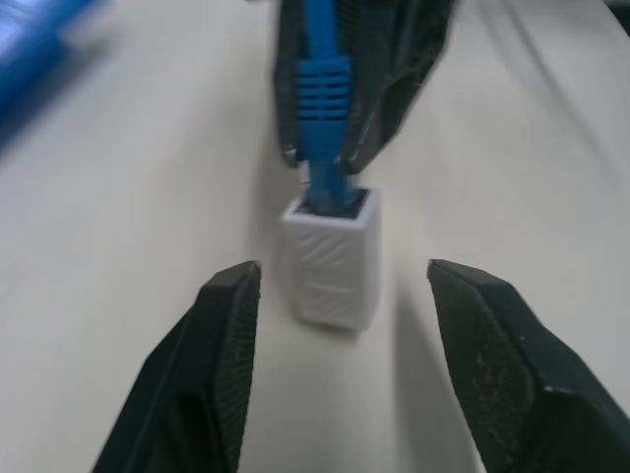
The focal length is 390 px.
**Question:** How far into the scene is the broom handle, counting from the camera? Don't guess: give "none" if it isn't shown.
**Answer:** none

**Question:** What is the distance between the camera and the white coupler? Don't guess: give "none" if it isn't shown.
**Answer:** 10.1 centimeters

